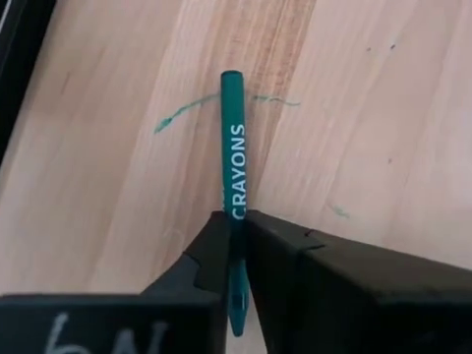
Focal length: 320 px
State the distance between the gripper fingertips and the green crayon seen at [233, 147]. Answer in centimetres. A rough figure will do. 3
